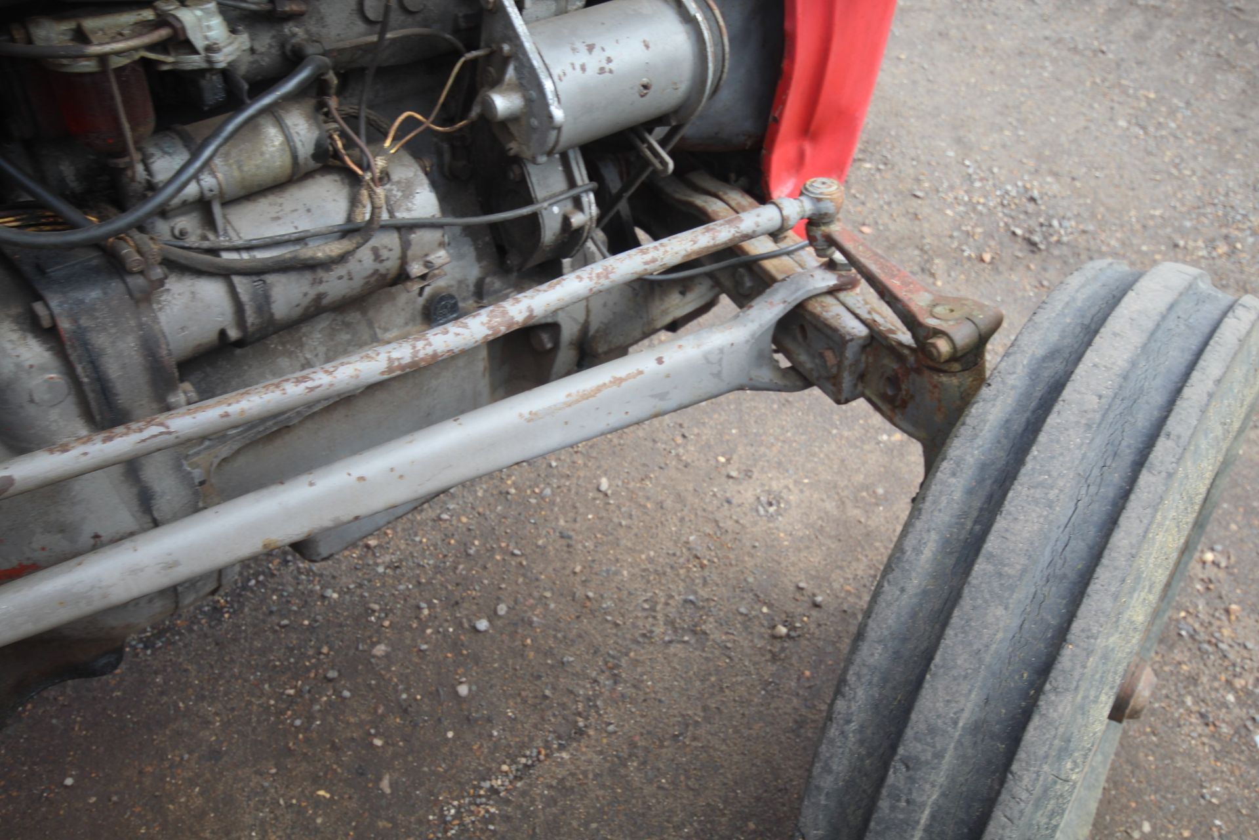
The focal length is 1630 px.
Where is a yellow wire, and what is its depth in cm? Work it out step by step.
Location: (436, 108)
Edge pixels: (391, 154), (488, 49)
Size in the image = sqrt((488 - 391)**2 + (154 - 49)**2) = 143 px
True size ~ 11.0 cm
Distance = focal length * true size / size in the image = 1630 * 11.0 / 143 = 125.4 cm
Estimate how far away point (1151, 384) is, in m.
1.149
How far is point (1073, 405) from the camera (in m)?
1.131
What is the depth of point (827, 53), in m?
1.366
